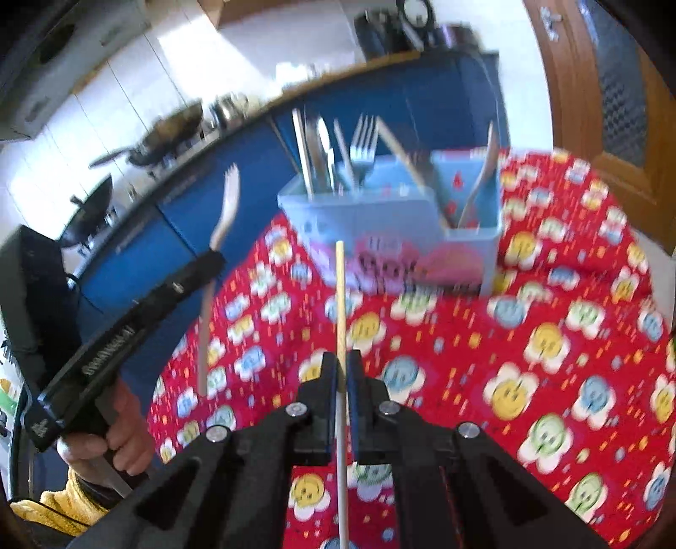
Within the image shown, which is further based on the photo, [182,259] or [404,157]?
[182,259]

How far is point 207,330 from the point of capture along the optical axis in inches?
6.49

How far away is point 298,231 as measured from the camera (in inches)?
9.76

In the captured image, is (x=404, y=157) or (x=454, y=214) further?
(x=454, y=214)

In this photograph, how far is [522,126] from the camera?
36.40 inches

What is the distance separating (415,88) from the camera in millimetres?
685

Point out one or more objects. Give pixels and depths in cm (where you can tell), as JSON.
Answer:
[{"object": "utensil box", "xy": [380, 220], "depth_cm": 18.8}, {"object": "wooden chopstick", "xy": [340, 304]}, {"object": "fork", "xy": [226, 211], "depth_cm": 16.9}]

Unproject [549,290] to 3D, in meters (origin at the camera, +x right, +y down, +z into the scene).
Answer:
(0.202, -0.003, 0.187)

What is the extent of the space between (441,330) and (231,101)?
1.11 meters

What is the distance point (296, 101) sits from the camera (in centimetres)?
56.3

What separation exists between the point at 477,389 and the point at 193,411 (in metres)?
0.29

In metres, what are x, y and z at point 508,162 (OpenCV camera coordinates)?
(0.278, -0.214, 0.315)

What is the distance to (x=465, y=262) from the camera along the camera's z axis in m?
0.19

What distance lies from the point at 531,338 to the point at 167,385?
420mm

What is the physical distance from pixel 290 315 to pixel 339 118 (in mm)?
661

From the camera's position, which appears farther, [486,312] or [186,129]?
[186,129]

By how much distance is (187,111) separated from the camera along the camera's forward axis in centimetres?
55.2

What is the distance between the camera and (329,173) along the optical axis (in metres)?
0.24
